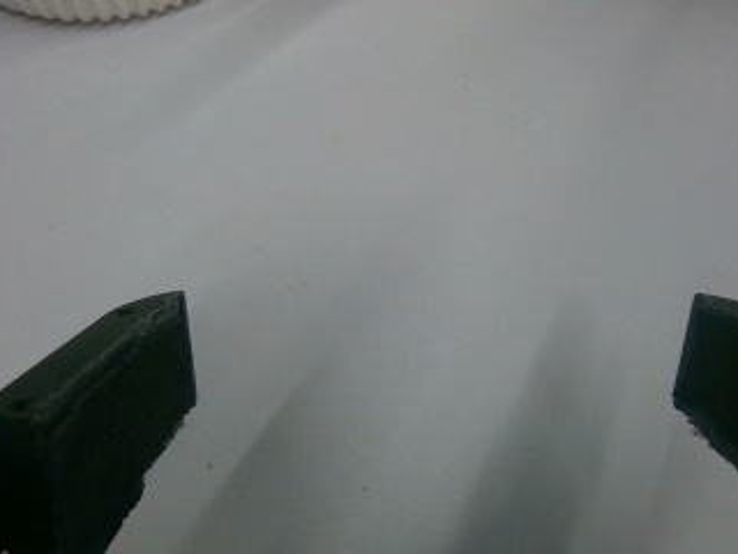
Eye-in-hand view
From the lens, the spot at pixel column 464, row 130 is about 7.0 in away.
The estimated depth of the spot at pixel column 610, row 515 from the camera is 4.4 in.
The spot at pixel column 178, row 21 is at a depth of 8.2 in.
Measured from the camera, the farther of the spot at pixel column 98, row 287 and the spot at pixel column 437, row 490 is the spot at pixel column 98, row 287.
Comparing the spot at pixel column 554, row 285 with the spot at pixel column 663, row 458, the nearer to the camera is the spot at pixel column 663, row 458.
